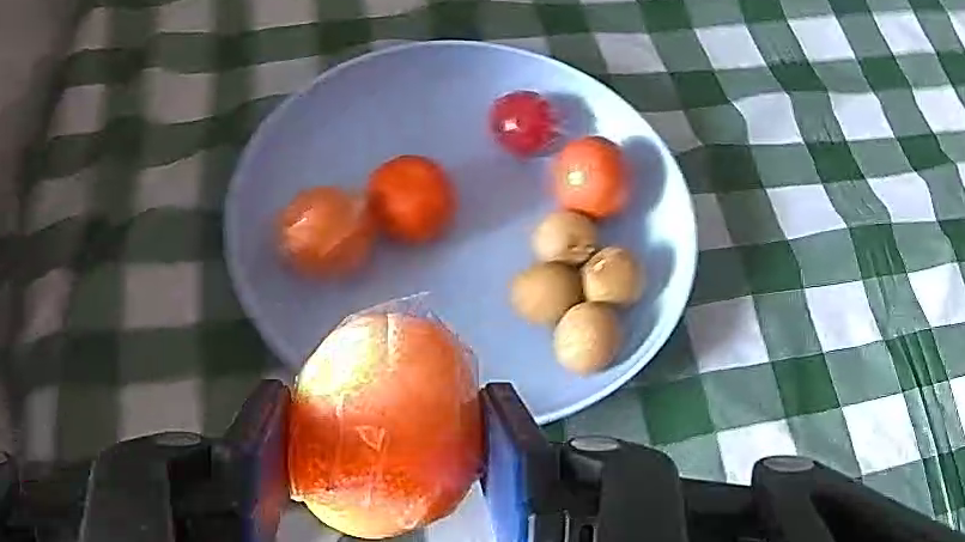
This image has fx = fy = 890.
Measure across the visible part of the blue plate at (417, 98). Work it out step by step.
Physical size ≈ 20.1 cm
Edge pixels: (233, 175), (694, 268)
Size in the image = √((694 - 233)² + (268 - 175)²) = 470 px
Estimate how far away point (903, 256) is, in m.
0.379
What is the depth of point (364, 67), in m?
0.422
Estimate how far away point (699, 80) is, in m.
0.451
